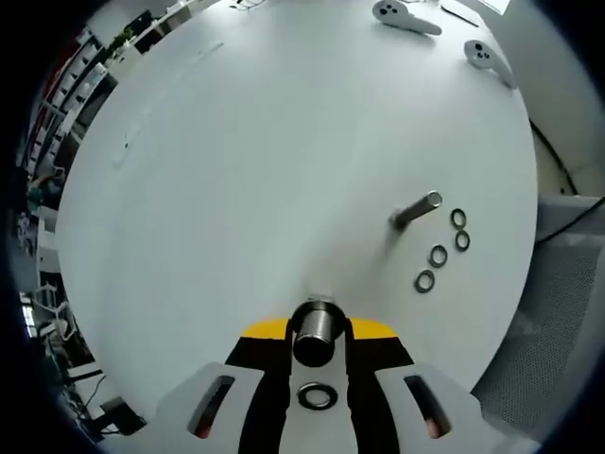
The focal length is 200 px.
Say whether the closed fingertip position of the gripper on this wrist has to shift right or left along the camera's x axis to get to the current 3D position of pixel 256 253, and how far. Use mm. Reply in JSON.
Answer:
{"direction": "left", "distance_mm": 45}

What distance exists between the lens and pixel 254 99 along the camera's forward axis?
18.1 centimetres

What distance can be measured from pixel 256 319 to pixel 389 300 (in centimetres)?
10.8

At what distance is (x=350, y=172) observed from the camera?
0.526ft

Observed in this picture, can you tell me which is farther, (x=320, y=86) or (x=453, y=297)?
(x=320, y=86)

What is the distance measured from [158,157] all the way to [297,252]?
0.218 meters

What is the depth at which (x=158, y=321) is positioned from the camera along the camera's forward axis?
0.154 m

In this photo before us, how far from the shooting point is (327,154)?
16.4 centimetres

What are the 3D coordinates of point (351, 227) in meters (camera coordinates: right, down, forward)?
(0.027, -0.003, 0.154)

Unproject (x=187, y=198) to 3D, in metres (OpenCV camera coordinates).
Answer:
(-0.129, -0.033, 0.170)

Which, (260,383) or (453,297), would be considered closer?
(260,383)

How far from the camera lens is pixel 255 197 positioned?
16.3 centimetres

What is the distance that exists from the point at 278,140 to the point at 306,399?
241 mm

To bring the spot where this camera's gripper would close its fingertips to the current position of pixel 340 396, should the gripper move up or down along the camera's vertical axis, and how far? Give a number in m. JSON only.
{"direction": "down", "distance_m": 0.098}

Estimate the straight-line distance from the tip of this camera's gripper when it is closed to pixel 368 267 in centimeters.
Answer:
5.4

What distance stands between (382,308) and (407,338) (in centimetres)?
3.8

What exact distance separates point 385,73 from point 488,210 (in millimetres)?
196

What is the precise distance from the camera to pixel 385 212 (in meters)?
0.154

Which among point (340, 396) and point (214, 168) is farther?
point (214, 168)

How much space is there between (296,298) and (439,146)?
0.636 feet

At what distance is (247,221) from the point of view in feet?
0.528

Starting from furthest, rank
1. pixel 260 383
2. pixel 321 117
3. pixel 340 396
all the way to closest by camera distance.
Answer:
pixel 321 117, pixel 340 396, pixel 260 383

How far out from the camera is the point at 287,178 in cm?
16.4

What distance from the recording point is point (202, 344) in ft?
0.486

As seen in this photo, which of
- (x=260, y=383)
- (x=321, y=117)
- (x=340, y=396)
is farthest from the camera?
(x=321, y=117)

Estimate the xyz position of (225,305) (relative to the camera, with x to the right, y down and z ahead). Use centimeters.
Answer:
(-7.8, 6.5, 15.2)

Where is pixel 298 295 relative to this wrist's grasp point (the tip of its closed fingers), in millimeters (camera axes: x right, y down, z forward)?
(-11, 0, 25)
